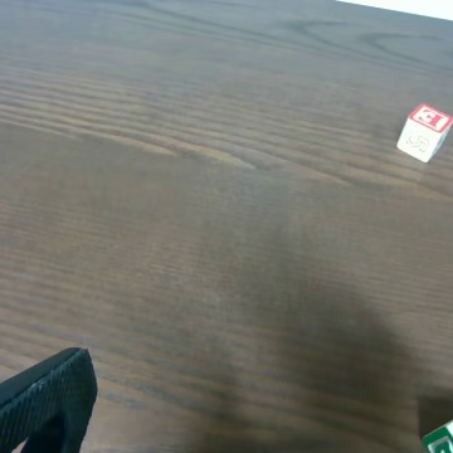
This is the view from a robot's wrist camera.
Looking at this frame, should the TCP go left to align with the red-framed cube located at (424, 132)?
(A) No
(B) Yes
A
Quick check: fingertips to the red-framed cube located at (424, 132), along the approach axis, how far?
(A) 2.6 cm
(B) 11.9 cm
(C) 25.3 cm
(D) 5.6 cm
C
